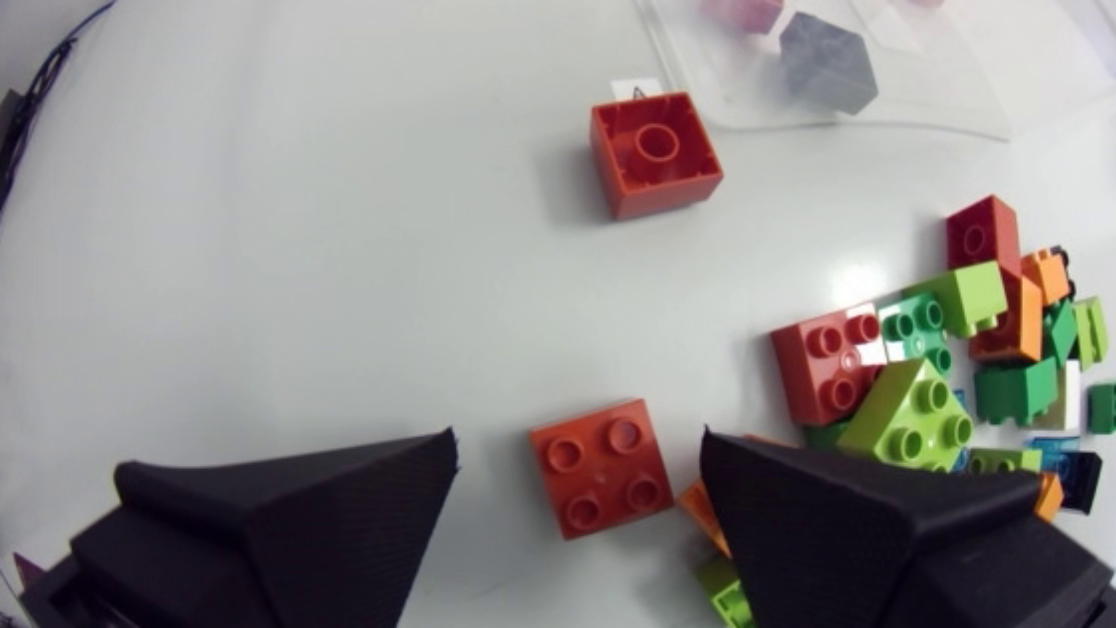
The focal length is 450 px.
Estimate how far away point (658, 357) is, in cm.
13.6
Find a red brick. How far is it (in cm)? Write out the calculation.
Location: (600, 469)
Edges: (545, 486), (658, 452)
Apparent size = √((658 - 545)² + (486 - 452)²) = 118 px
Physical size ≈ 3.0 cm
Depth = focal length · physical size / apparent size = 450 · 3.0 / 118 = 11.4 cm
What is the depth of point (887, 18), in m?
0.163
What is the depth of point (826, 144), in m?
0.148
